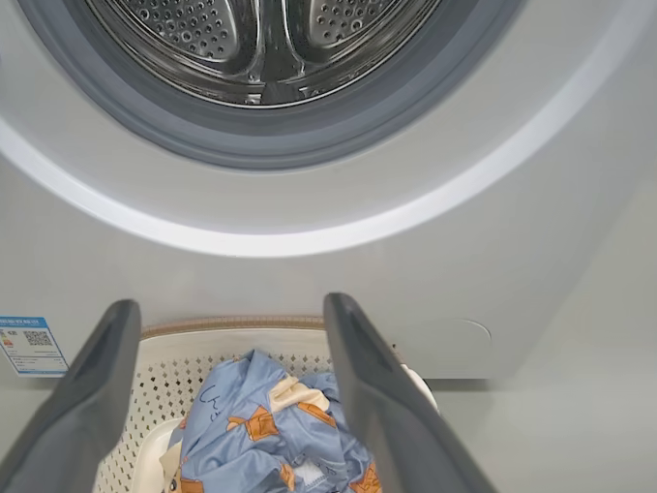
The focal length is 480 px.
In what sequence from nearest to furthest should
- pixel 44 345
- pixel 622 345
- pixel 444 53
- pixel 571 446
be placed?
1. pixel 444 53
2. pixel 44 345
3. pixel 571 446
4. pixel 622 345

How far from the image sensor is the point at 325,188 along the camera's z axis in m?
0.403

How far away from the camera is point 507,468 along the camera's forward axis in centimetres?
54.4

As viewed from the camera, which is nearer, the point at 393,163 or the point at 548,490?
the point at 393,163

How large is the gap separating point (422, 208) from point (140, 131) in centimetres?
23.0

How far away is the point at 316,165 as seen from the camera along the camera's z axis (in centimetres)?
38.7

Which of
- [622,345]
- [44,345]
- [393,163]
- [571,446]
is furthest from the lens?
[622,345]

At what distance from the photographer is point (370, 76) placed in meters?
0.356

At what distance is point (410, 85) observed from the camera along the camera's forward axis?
1.160 feet

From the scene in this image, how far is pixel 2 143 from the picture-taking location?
1.040 ft

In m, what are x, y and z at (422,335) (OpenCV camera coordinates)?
(0.090, 0.087, 0.518)

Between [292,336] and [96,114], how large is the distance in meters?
0.273

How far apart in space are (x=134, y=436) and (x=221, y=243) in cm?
22.1

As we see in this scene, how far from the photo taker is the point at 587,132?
1.231 ft

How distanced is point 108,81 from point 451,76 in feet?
0.777

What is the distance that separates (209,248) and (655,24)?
0.339 metres

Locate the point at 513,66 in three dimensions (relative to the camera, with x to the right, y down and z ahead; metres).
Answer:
(0.123, -0.122, 0.352)

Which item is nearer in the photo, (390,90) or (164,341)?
(390,90)

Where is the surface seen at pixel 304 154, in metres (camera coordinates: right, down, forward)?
(-0.018, -0.071, 0.378)

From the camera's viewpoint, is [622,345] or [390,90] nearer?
[390,90]

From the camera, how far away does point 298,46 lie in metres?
0.363

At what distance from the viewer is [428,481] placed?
7.5cm

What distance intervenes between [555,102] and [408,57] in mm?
106
